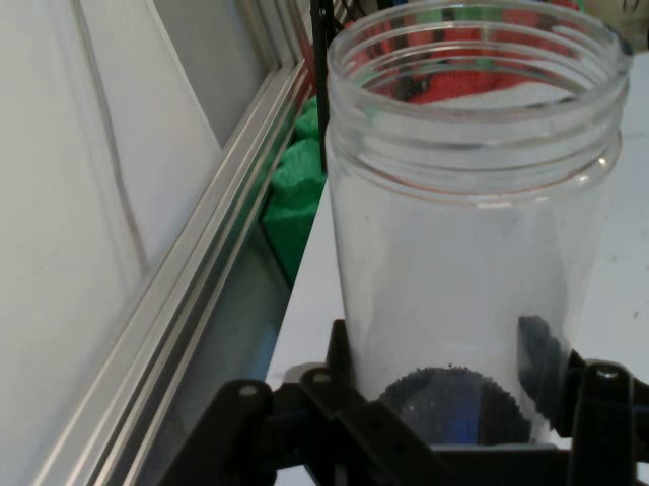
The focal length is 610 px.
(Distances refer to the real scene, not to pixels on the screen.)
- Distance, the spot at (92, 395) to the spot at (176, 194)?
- Somewhere around 29.2 cm.
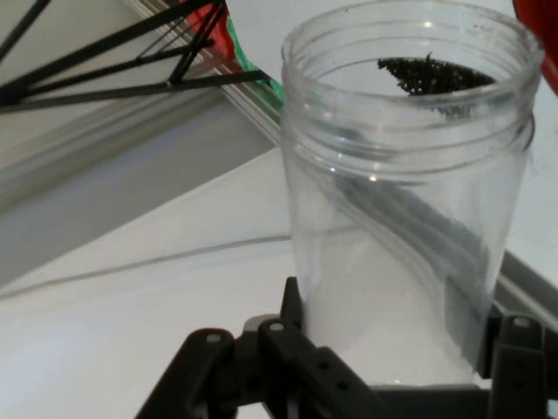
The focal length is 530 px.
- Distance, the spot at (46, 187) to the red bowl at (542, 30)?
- Somewhere around 101.6 cm.
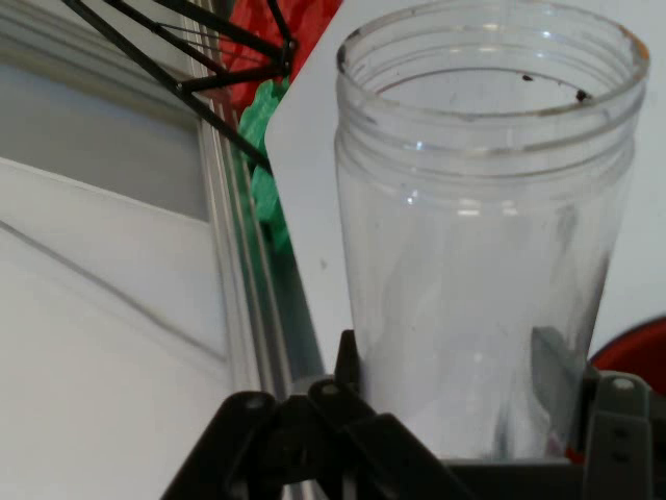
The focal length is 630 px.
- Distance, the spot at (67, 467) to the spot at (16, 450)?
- Somewhere around 4.9 cm.
